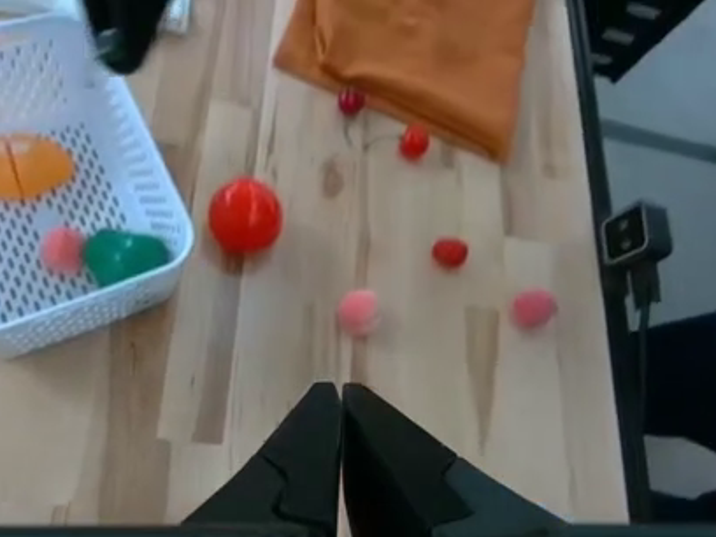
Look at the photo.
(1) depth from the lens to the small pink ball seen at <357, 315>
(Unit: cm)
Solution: 41.7 centimeters.
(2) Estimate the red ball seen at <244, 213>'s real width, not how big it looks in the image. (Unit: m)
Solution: 0.051 meters.
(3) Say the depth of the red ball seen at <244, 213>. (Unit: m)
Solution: 0.405 meters.
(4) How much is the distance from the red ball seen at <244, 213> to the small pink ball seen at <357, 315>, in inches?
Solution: 4.3 inches.
